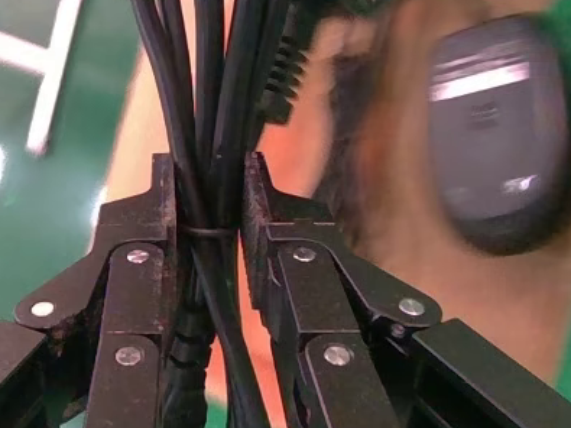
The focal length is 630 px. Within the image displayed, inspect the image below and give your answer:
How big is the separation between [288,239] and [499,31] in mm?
172

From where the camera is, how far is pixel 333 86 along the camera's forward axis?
320 mm

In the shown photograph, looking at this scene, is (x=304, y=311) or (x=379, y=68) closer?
(x=304, y=311)

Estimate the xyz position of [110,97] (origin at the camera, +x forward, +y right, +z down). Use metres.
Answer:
(0.397, -0.114, -0.076)

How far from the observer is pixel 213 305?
0.499ft

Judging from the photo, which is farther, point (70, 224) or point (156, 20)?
point (70, 224)

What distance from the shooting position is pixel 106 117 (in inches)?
15.63

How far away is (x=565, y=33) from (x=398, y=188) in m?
0.09

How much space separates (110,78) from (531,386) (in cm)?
35.1

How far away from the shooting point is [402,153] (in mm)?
306

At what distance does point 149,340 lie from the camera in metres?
0.10

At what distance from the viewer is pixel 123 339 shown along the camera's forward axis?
98 mm

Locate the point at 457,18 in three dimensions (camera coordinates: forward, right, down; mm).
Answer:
(300, 77, -90)

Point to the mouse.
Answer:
(506, 133)

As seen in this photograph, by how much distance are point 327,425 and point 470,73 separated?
0.20 meters

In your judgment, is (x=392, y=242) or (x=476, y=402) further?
(x=392, y=242)

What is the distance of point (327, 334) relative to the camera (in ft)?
0.35

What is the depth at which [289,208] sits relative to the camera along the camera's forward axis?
141 millimetres
